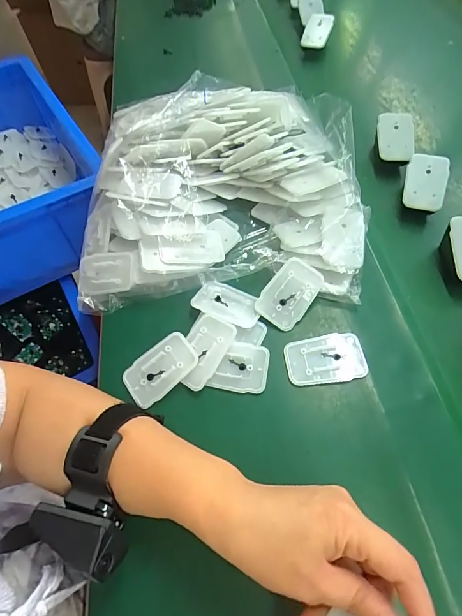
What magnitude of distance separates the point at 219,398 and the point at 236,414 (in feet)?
0.066

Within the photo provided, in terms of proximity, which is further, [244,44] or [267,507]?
[244,44]

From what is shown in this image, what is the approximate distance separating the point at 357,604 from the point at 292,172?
14.79 inches

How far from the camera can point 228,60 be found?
2.038 ft

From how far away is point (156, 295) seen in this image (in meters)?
0.368

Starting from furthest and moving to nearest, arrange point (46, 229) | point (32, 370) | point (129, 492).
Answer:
point (46, 229)
point (32, 370)
point (129, 492)

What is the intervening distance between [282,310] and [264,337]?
0.031 m

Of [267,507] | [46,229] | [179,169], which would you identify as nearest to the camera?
[267,507]

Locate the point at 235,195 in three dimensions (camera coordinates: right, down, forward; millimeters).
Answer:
(5, -134, 424)

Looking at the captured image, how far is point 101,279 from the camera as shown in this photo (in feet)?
1.226

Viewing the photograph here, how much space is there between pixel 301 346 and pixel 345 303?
0.064 meters

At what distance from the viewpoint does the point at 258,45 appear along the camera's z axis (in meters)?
0.596

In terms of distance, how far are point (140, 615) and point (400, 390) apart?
26.0 centimetres

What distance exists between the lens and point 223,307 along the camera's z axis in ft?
1.154

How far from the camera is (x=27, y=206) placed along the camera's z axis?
1.389ft

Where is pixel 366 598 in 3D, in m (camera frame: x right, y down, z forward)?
(0.074, 0.160, 0.196)

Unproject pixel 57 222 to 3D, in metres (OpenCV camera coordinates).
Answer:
(-0.229, -0.112, 0.468)

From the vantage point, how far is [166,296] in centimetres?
36.6

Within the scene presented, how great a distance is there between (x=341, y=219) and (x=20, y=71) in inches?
21.54

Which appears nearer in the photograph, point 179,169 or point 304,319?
point 304,319

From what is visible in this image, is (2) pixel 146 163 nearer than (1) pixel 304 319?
No

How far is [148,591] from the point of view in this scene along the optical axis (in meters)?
0.252

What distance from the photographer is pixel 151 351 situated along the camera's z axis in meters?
0.333
